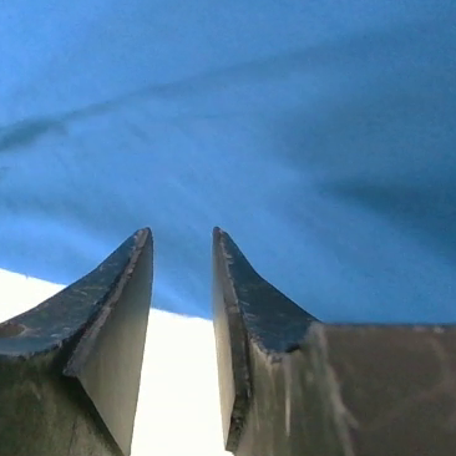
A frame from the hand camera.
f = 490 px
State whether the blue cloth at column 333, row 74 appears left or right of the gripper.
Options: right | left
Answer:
right
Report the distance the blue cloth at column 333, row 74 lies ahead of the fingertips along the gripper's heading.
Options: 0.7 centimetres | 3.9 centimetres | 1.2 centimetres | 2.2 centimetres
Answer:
3.9 centimetres
